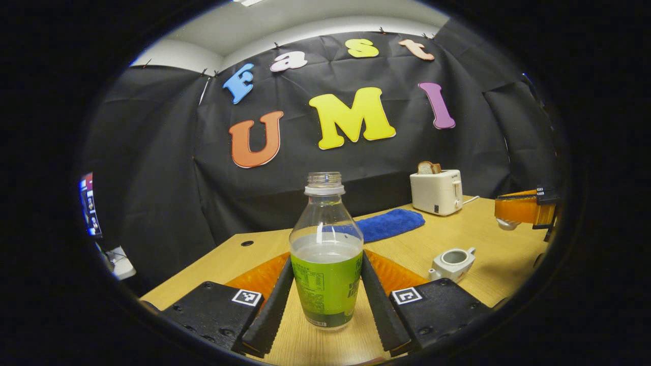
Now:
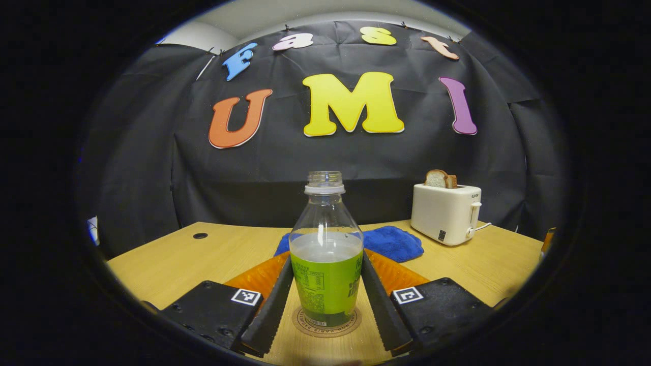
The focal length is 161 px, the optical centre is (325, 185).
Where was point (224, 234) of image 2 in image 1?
[266, 240]
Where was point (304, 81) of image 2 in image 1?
[310, 102]
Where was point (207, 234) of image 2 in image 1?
[252, 241]
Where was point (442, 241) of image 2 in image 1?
[437, 212]
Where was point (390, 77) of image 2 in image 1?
[379, 90]
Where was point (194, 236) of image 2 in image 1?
[242, 244]
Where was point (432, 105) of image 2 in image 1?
[415, 109]
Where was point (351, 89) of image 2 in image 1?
[350, 106]
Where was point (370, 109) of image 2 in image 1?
[367, 121]
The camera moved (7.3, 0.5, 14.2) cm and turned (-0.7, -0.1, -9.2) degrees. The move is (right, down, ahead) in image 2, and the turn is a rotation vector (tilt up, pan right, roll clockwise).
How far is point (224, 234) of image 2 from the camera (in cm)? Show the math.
Match in image 1: (266, 240)
Lens distortion: too large to triangulate
Estimated depth: about 41.5 cm
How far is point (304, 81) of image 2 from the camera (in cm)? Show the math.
Match in image 1: (310, 102)
Lens distortion: too large to triangulate
Estimated depth: about 46.0 cm
